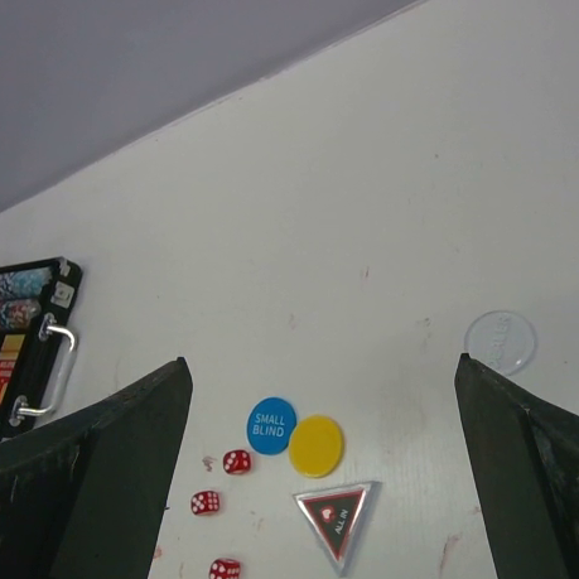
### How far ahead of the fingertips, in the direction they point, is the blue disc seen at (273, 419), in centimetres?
12.3 cm.

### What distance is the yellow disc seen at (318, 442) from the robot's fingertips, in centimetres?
27.4 cm.

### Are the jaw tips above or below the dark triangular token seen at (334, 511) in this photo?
Above.

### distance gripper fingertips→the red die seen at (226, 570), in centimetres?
33.0 cm.

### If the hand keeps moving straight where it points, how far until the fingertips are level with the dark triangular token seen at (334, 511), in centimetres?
4.1 cm.

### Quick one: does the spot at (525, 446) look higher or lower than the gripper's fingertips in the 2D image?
Lower.

